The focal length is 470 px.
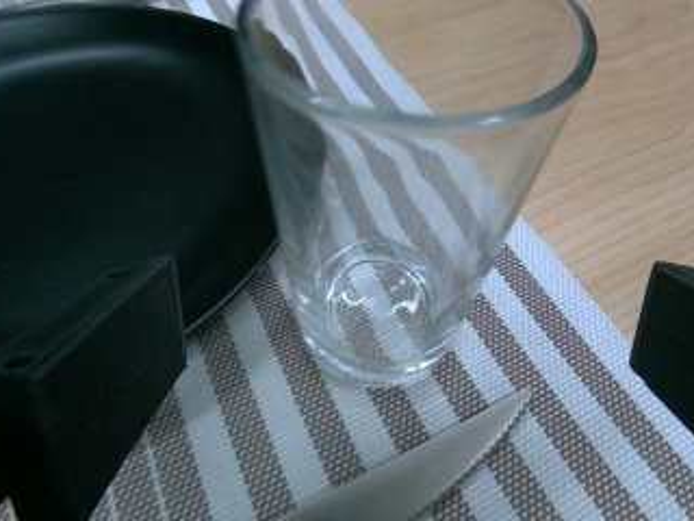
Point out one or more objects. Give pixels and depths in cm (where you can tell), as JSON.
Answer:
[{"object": "mat", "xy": [580, 435], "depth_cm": 14.8}, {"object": "glass", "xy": [415, 183]}, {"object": "black plate", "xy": [44, 163], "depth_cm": 20.7}]

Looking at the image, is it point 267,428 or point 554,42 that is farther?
point 267,428

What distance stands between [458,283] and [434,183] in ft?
0.12

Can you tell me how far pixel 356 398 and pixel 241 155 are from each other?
114 millimetres

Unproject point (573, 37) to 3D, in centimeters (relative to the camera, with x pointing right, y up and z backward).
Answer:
(4.1, 4.0, -8.4)

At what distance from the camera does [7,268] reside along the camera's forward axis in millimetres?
178

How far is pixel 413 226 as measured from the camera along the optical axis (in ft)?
0.27

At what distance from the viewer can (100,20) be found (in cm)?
24.1

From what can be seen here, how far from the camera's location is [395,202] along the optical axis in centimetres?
7.8

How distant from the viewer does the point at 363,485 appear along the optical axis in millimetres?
135

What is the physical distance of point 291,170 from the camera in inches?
3.24

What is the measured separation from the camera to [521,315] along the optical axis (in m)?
0.17

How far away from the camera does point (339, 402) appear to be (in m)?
0.15

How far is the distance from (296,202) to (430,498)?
98 mm

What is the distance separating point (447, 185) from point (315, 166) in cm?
2.1

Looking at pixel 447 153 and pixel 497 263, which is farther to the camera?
pixel 497 263

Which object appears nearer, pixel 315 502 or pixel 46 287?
pixel 315 502

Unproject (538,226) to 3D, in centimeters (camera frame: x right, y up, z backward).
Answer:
(8.2, 1.4, -19.7)
